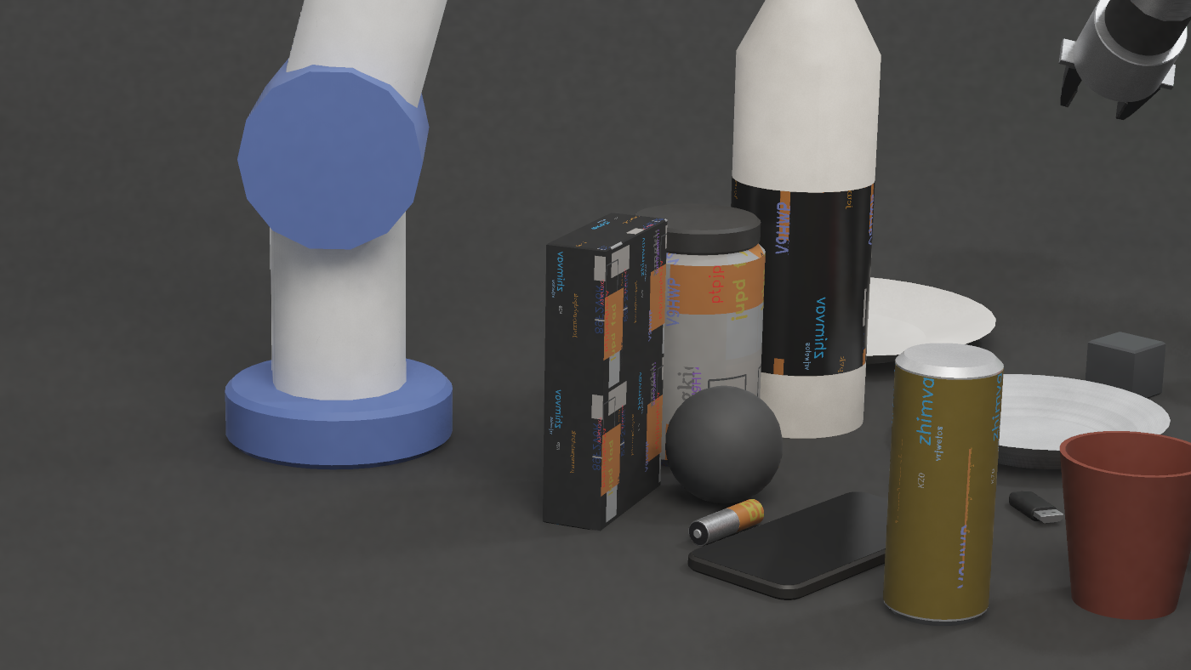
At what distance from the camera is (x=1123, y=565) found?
123.7cm

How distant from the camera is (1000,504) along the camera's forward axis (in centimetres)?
141.6

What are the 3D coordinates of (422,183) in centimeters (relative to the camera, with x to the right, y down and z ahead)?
(-15.7, -13.8, 224.9)

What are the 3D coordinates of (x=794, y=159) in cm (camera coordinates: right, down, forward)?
(11.9, -10.5, 148.5)

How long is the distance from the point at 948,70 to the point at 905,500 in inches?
69.60

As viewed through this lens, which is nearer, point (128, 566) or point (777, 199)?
point (128, 566)

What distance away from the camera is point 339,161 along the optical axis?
1415mm

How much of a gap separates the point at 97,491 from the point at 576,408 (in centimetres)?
28.4

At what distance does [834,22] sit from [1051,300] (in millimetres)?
475

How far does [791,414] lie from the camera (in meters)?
1.53

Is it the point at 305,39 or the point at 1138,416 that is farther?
the point at 1138,416

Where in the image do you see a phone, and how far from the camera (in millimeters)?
[801, 548], 1315 millimeters

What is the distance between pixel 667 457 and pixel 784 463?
4.27 inches

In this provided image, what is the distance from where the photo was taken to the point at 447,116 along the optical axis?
2.58 m

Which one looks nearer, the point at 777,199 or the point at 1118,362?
the point at 777,199

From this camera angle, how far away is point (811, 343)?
151.4 cm

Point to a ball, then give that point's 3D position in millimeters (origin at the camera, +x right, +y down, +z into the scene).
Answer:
[724, 445], at (71, 61, 1372)

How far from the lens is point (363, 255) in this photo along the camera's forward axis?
1.45m

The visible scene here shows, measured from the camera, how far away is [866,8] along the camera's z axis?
3440 millimetres
